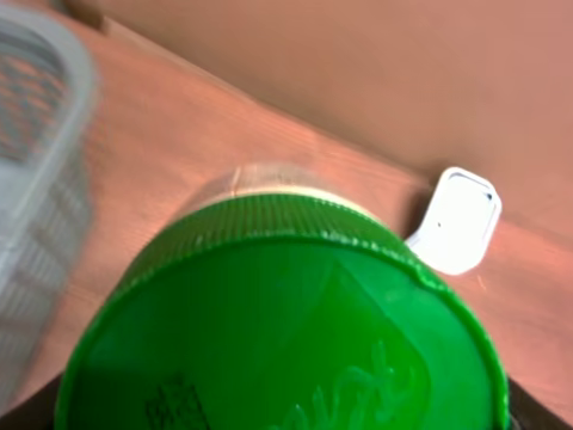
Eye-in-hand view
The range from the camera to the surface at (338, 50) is 53 centimetres.
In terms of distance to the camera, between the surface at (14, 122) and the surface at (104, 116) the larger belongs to the surface at (104, 116).
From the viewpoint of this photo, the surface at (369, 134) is 65 centimetres away.
